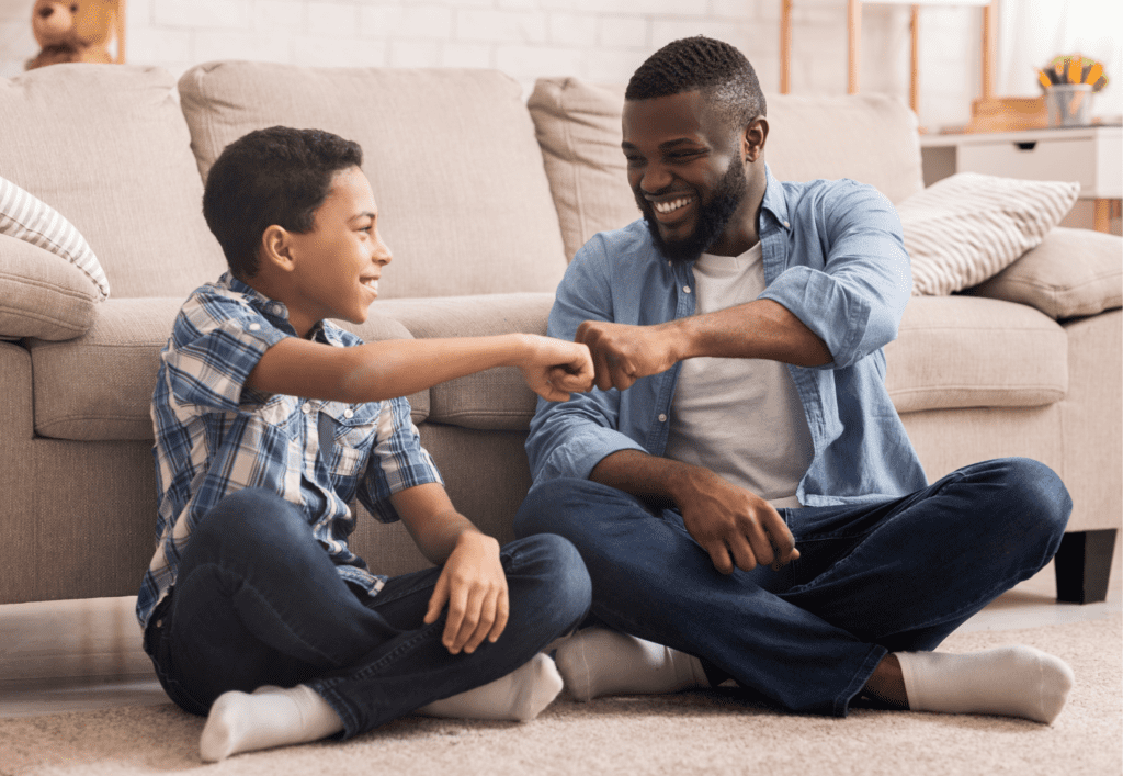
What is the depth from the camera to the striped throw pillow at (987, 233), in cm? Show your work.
Edge pixels: (904, 246), (1080, 187)
Actual size across the line of sight ≈ 28.2 cm
Apparent size = sqrt((1080 - 904)^2 + (246 - 187)^2) = 186 px
Focal length ≈ 2940 px
Distance = focal length * actual size / apparent size = 2940 * 28.2 / 186 = 445.7 cm
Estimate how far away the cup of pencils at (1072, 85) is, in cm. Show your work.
Edge pixels: (1076, 52), (1076, 125)
Actual size across the line of sight ≈ 13.9 cm
Apparent size = 125 - 52 = 73 px
Distance = focal length * actual size / apparent size = 2940 * 13.9 / 73 = 559.8 cm
